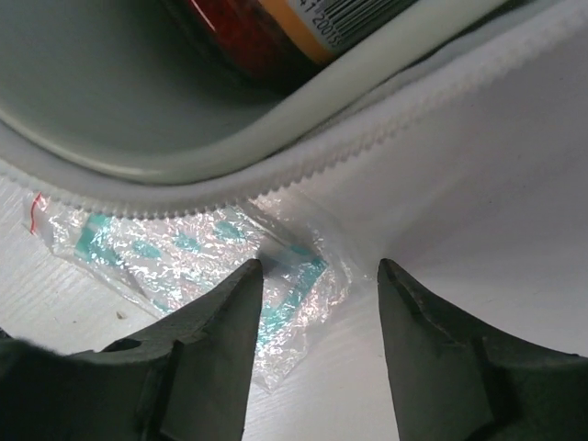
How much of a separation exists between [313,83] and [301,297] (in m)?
0.12

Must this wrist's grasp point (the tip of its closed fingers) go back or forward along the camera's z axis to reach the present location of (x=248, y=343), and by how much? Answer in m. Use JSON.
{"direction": "back", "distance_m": 0.031}

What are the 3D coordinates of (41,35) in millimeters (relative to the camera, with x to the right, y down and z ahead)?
(-42, -31, 68)

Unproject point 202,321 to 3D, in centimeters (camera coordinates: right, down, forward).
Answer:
(-2.0, 2.2, 8.9)

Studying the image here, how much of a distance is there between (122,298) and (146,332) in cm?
11.2

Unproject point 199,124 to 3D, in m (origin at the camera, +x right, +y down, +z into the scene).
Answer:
(-0.015, -0.016, 0.066)

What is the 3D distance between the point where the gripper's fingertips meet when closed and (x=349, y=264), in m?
0.01

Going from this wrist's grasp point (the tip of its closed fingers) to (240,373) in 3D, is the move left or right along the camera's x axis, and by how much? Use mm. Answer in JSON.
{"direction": "left", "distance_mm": 24}

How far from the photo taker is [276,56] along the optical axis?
0.08 meters

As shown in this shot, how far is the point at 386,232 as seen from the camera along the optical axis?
0.462ft

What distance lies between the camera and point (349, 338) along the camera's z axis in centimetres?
16.6

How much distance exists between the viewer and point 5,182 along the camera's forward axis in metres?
0.17

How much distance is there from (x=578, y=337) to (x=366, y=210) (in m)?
0.10

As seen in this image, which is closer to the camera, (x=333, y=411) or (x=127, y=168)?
(x=127, y=168)

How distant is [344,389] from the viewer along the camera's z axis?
18.0cm

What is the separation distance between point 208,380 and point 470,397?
0.157 feet

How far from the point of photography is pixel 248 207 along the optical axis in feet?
0.49

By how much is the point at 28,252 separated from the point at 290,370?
0.427ft

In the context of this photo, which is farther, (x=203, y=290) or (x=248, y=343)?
(x=203, y=290)

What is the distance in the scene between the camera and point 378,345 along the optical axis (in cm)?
16.4

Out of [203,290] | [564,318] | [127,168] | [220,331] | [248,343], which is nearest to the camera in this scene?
[127,168]

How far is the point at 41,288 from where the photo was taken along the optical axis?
0.20 meters

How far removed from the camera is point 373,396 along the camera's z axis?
17.8cm

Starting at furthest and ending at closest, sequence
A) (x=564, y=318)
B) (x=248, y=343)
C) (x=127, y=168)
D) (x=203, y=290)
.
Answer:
(x=203, y=290) → (x=564, y=318) → (x=248, y=343) → (x=127, y=168)

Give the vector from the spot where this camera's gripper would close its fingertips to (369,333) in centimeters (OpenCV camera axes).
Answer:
(2.2, 3.0, 1.3)

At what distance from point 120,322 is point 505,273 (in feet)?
0.56
